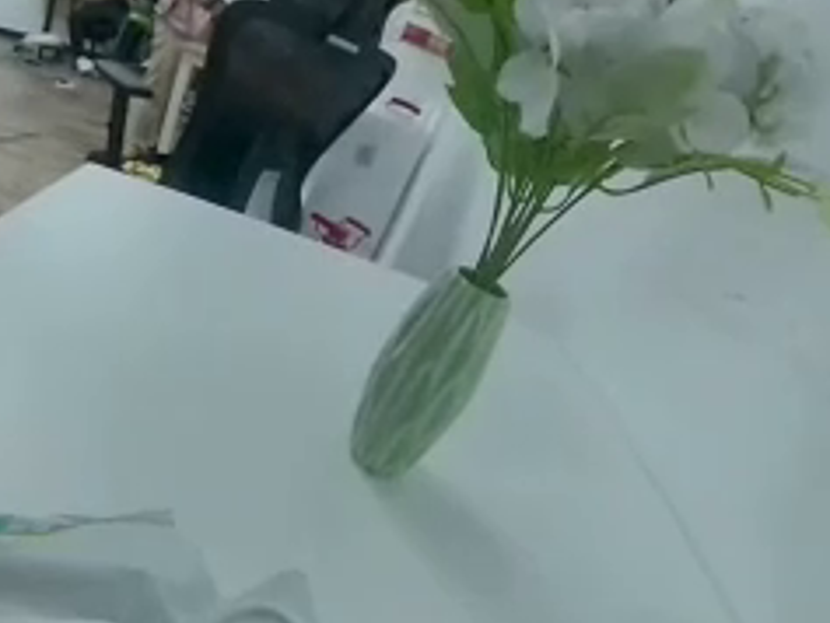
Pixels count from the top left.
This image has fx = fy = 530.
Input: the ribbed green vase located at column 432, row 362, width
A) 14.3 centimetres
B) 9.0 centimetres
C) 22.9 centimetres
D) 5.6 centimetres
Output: D
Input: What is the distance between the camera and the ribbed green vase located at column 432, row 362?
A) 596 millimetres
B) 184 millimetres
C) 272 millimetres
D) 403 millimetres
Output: C
